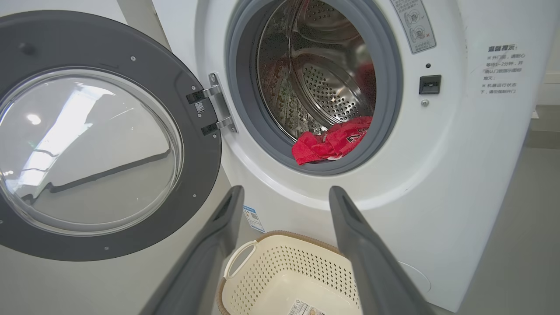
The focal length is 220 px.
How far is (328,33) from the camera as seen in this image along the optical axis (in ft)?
1.824

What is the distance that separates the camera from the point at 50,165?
326 millimetres

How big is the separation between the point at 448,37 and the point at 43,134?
1.826ft

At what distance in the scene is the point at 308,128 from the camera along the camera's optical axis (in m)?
0.678

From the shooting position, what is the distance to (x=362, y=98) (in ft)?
2.072

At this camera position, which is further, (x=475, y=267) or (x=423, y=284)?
(x=423, y=284)

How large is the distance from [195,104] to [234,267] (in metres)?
0.362

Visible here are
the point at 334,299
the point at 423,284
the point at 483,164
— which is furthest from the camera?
the point at 334,299

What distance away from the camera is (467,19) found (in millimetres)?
185

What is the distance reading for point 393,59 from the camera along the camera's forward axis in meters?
0.251

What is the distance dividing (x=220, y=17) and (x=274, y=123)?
0.783 feet

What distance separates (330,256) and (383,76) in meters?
0.369

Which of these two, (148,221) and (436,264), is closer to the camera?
(436,264)

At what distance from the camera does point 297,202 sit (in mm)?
487

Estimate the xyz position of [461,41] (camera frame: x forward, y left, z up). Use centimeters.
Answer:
(20.0, -17.9, 11.6)

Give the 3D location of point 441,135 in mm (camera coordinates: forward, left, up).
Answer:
(261, -201, 30)

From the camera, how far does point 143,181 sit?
0.419 meters

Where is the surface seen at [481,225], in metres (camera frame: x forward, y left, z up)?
(0.270, -0.267, -0.086)

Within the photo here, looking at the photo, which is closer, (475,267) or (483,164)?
(483,164)

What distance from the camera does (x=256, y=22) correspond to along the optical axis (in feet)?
1.188

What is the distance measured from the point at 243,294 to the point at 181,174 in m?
0.304

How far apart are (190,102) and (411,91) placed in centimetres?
38.6

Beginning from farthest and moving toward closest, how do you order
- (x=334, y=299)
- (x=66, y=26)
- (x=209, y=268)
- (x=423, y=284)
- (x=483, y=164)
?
(x=334, y=299) > (x=423, y=284) > (x=66, y=26) > (x=483, y=164) > (x=209, y=268)
